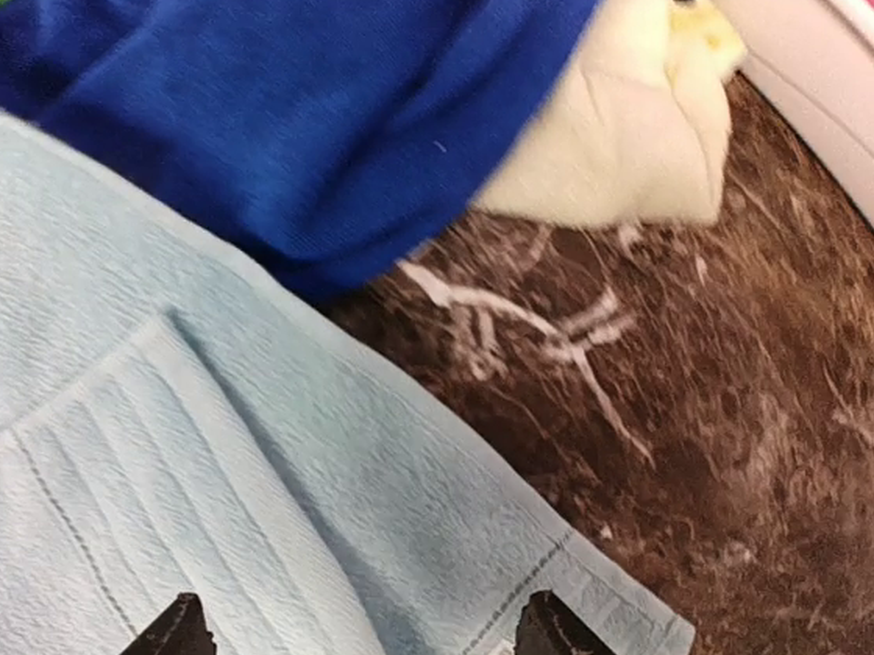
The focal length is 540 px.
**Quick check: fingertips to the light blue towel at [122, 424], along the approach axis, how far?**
72 millimetres.

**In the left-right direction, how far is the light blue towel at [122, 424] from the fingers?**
Left by 78 millimetres.

